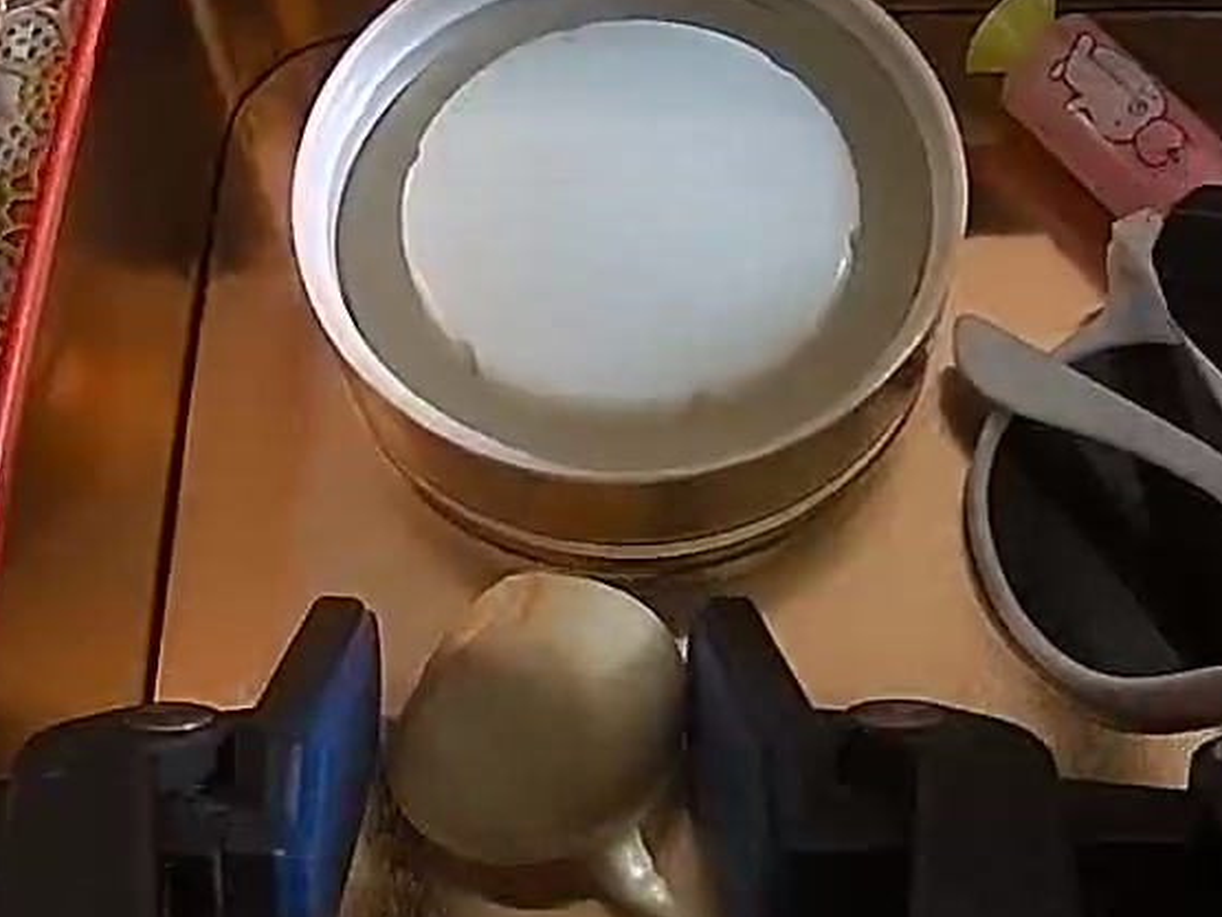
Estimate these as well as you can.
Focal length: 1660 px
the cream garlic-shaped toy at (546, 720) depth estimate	13.1 centimetres.
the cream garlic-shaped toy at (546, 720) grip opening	2.2 centimetres.
